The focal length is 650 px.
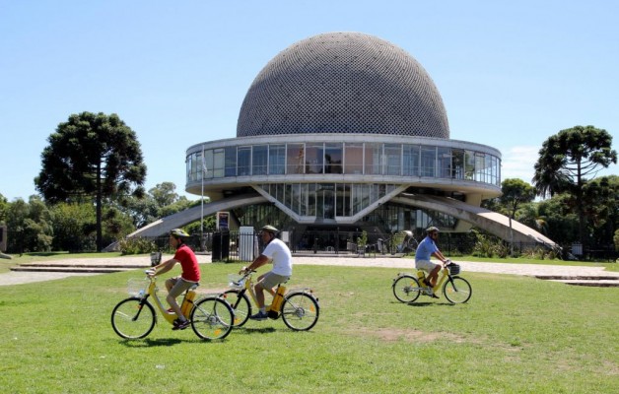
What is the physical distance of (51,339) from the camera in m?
7.21

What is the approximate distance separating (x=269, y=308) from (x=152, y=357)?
6.98 feet

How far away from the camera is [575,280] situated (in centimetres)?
1806

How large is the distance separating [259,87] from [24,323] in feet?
126

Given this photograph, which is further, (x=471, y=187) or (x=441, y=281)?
(x=471, y=187)

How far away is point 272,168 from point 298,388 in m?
33.4

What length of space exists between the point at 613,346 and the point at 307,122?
34422 mm

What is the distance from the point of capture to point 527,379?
18.6 feet

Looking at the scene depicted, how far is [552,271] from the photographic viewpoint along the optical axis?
2017 cm

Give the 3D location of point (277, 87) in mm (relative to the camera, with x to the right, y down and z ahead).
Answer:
(-2166, -7432, 43781)

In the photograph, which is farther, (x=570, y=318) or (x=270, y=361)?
(x=570, y=318)

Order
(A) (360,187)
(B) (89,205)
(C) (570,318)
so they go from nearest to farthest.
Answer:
1. (C) (570,318)
2. (A) (360,187)
3. (B) (89,205)

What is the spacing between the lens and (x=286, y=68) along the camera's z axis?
145ft

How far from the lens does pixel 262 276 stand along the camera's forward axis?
833 cm

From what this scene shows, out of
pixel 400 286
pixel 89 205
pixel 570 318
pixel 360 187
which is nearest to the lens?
pixel 570 318

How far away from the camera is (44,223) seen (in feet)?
150

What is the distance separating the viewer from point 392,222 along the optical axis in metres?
39.5

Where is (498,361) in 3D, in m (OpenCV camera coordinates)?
(1.86, 1.63, 6.39)

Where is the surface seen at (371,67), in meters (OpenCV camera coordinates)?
(4.06, -8.54, 42.66)

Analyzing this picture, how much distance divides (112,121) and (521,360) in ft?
119

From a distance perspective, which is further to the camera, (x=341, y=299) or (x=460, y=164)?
(x=460, y=164)

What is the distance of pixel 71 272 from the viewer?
2011cm

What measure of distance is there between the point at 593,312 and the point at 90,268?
15224mm
